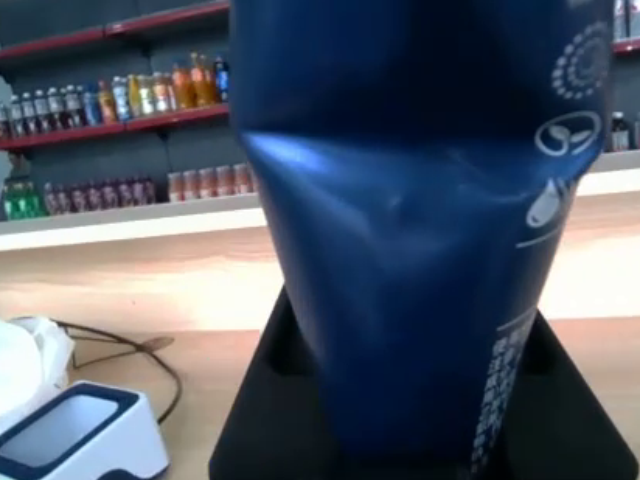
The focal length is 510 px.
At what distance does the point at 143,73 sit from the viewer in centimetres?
246.7

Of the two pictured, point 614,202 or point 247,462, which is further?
point 614,202

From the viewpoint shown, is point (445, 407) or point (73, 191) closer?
point (445, 407)

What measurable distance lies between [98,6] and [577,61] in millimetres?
2845

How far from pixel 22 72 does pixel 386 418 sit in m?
3.011

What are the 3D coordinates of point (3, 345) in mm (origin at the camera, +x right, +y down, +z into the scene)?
(-339, 115, 578)

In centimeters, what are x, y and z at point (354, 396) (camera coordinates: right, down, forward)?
(0.5, 2.0, 6.5)

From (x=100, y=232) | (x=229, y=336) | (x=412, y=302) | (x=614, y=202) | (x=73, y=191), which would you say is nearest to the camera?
(x=412, y=302)

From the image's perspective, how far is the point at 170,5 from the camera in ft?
7.839

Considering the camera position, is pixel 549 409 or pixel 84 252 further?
pixel 84 252

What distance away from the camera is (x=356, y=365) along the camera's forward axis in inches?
2.43

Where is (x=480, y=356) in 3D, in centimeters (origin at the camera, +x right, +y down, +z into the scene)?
(1.9, 1.4, 5.8)

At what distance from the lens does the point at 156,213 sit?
565 millimetres

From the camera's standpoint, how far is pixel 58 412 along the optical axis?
16.00 inches

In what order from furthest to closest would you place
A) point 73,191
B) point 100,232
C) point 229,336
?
point 73,191, point 229,336, point 100,232

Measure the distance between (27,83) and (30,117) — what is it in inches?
10.58

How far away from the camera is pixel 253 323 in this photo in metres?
0.676

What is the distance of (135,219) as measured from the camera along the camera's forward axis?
0.556 metres

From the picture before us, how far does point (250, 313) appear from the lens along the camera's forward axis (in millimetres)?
670

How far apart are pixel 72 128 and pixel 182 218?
2176 millimetres

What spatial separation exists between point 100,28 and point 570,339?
94.80 inches

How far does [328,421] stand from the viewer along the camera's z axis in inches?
2.87
